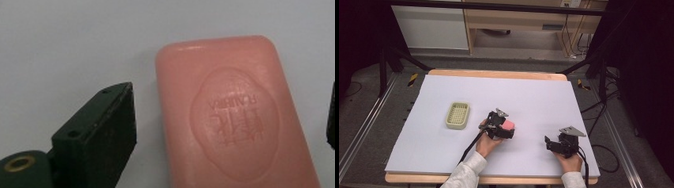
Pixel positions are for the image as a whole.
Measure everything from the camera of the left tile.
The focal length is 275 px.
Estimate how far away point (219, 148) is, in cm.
9.9
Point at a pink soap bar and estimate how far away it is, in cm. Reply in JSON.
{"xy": [238, 134], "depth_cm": 10.2}
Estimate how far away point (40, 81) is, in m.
0.131
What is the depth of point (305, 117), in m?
0.136
